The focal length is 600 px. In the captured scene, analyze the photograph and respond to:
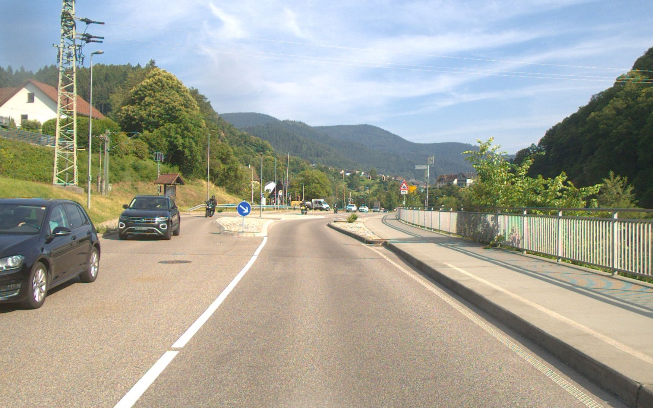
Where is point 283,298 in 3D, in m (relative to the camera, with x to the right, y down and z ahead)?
(-0.68, 1.41, 9.40)

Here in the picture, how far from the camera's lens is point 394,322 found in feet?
25.3

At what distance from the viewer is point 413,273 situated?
43.5ft

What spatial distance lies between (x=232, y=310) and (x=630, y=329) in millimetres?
4941

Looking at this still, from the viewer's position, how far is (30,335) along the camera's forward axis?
6663 millimetres

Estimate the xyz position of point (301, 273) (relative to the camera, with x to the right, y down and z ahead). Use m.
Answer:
(-0.52, 1.40, 12.71)

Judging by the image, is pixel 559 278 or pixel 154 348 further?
pixel 559 278

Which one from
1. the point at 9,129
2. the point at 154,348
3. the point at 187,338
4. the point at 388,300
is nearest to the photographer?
the point at 154,348

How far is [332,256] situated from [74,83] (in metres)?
27.1

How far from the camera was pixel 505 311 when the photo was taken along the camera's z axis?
797 centimetres

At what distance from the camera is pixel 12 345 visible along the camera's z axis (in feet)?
20.2

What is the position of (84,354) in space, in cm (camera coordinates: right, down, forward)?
(-234, 139, 586)

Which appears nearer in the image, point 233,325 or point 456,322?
point 233,325

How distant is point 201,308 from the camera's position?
8382 mm

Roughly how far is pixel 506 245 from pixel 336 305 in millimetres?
11196

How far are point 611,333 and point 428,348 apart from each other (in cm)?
193

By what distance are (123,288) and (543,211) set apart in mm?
12070

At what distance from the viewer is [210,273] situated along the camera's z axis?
1225 cm

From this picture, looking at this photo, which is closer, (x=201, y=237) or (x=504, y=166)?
(x=504, y=166)

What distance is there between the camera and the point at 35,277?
847 cm

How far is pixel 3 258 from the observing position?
773cm

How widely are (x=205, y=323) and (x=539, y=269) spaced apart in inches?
285

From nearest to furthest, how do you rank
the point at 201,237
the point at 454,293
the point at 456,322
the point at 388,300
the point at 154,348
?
the point at 154,348
the point at 456,322
the point at 388,300
the point at 454,293
the point at 201,237
